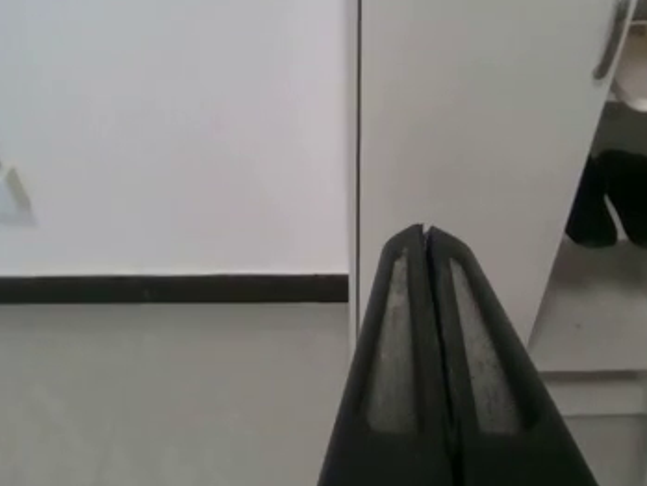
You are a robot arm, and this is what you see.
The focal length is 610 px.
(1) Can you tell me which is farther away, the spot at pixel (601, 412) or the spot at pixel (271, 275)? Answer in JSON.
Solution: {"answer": "spot at pixel (271, 275)"}
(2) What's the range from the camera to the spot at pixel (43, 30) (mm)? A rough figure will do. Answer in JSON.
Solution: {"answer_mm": 950}
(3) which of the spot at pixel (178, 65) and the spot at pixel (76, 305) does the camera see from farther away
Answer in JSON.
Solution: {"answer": "spot at pixel (76, 305)"}
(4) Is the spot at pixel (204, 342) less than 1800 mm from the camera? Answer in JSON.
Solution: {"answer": true}
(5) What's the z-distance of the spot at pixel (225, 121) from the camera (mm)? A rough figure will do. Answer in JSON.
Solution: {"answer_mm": 1037}
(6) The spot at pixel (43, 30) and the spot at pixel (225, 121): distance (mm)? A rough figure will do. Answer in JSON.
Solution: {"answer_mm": 290}
